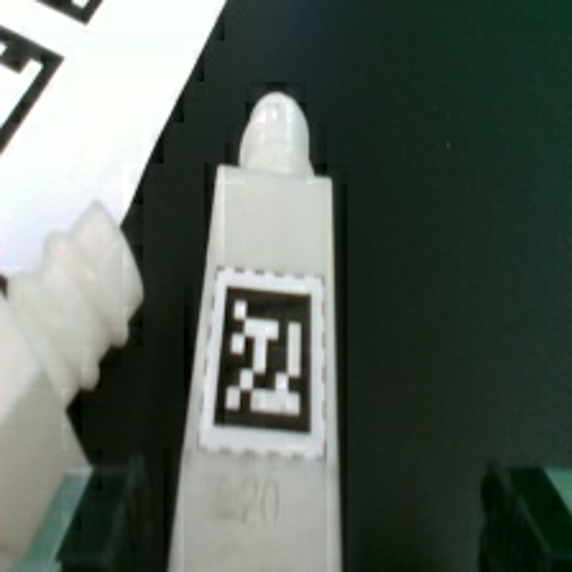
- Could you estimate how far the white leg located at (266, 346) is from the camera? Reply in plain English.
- It's 0.088 m away.
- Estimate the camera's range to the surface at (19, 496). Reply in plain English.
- Close to 0.088 m.
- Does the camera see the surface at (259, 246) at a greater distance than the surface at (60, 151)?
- No.
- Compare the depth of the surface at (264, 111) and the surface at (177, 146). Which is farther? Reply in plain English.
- The surface at (177, 146), it's more distant.
